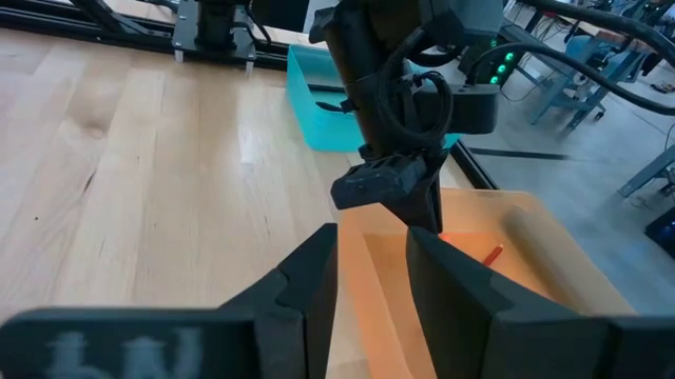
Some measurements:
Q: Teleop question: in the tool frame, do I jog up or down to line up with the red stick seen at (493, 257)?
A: down
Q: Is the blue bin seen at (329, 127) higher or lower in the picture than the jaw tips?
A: higher
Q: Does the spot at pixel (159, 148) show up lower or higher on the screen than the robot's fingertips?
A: higher
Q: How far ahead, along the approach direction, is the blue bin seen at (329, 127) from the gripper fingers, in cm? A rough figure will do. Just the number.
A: 34
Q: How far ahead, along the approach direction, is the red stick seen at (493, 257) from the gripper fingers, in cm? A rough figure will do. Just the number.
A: 26
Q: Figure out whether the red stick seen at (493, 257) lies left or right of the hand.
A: right
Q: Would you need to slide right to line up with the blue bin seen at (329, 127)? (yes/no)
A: no
